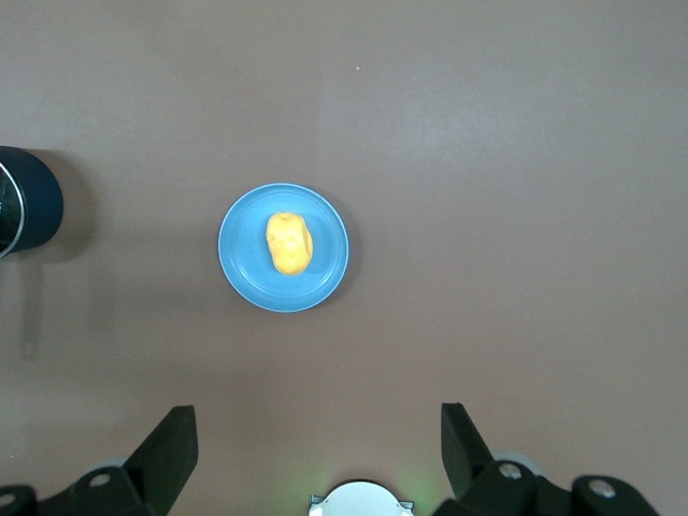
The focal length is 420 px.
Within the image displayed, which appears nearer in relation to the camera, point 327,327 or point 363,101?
point 363,101

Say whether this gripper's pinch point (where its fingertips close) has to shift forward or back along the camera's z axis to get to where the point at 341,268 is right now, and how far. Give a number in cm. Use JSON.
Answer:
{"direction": "forward", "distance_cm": 47.2}

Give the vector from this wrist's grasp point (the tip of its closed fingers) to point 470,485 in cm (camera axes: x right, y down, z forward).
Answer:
(4.4, 0.2, -5.1)

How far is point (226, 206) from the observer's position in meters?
0.641

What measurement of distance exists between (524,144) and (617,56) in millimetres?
167

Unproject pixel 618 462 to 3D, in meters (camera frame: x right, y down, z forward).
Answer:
(0.462, 0.345, 0.699)

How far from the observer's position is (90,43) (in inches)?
23.64

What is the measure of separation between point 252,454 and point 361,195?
0.491m

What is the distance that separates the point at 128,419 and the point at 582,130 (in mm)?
874

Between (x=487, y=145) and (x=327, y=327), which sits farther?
(x=327, y=327)

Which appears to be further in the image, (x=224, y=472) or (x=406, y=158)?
(x=224, y=472)

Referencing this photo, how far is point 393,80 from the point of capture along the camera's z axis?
0.591 meters

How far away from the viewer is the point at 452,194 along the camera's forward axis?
0.620m

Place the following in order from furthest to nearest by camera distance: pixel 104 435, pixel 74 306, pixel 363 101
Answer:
1. pixel 104 435
2. pixel 74 306
3. pixel 363 101

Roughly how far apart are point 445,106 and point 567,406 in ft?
1.709

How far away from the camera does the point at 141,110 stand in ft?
2.023

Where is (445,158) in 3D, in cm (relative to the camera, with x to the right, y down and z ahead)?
(14.5, -14.8, 61.0)

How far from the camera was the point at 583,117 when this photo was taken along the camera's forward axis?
0.588m

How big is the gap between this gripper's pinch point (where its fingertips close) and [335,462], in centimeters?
63.7

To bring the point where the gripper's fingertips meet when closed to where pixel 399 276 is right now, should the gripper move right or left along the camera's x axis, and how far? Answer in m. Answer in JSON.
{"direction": "right", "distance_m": 0.093}

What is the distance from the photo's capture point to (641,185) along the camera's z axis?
0.603 metres

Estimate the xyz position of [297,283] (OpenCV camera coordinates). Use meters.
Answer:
(-0.077, 0.037, 0.653)

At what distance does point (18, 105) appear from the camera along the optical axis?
62.3 cm

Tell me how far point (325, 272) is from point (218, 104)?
0.295 meters

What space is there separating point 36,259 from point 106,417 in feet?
0.978

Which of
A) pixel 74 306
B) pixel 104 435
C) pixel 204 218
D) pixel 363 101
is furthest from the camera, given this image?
pixel 104 435

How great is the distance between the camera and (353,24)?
0.577m
